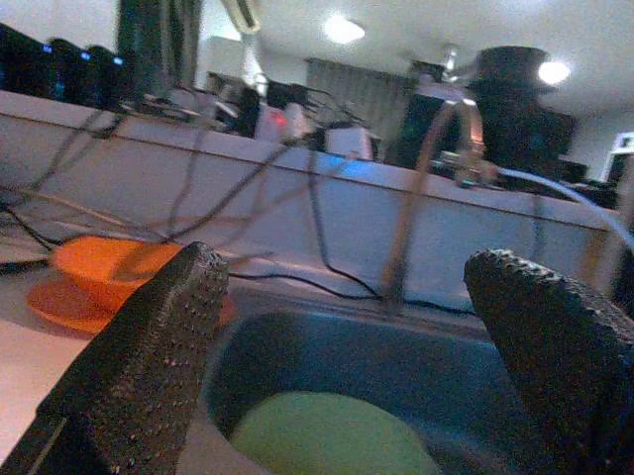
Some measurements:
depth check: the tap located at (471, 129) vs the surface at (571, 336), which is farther the tap located at (471, 129)
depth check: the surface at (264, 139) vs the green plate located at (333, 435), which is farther the surface at (264, 139)
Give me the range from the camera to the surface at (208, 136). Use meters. 0.629 meters
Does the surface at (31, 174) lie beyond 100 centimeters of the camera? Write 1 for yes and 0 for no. 0
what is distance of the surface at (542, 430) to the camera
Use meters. 0.074 meters
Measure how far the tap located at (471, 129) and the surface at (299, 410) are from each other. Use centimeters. 39.6 centimeters
